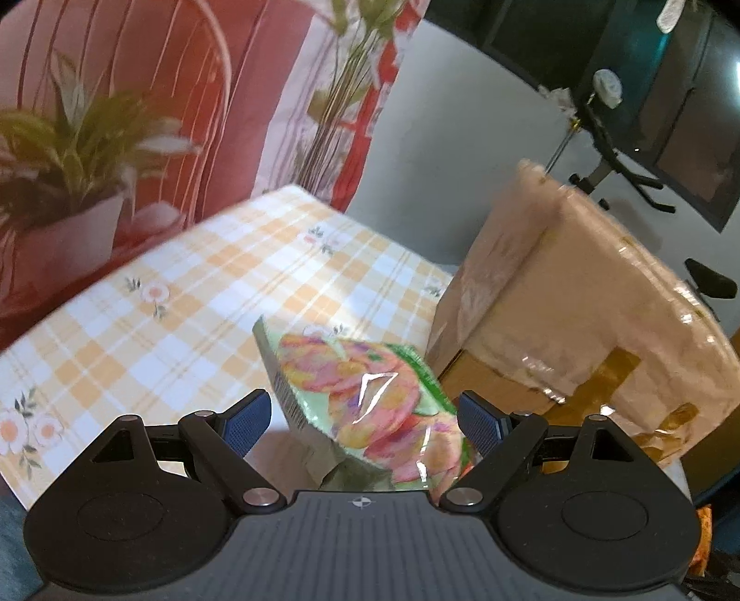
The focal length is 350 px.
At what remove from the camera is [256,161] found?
491mm

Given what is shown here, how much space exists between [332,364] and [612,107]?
191.1 cm

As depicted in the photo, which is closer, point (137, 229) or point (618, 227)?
point (618, 227)

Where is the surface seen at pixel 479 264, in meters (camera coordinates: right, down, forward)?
(0.107, -0.045, 0.303)

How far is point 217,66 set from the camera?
0.29 meters

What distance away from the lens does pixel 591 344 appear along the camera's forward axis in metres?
0.20

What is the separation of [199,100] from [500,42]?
1378mm

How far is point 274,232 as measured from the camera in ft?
1.43

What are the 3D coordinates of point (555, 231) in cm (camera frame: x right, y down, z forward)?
(11.2, -4.7, 17.4)

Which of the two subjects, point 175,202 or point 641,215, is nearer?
point 175,202

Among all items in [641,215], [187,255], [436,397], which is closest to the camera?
[436,397]

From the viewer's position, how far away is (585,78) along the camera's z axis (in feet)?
3.96

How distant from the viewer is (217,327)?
0.948 ft

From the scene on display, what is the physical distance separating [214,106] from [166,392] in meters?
0.33

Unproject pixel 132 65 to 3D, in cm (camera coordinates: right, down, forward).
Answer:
(-21.2, -22.8, 20.1)

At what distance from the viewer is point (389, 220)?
1383 mm

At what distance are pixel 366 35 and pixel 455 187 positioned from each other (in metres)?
0.97

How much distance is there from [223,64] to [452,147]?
1117 millimetres

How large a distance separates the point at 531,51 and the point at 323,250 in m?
1.53

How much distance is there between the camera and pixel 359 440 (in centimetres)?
15.9

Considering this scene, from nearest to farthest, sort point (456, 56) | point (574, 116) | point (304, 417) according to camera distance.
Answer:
point (304, 417)
point (456, 56)
point (574, 116)

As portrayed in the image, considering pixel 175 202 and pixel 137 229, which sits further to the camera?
pixel 175 202

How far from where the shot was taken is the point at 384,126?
41.49 inches
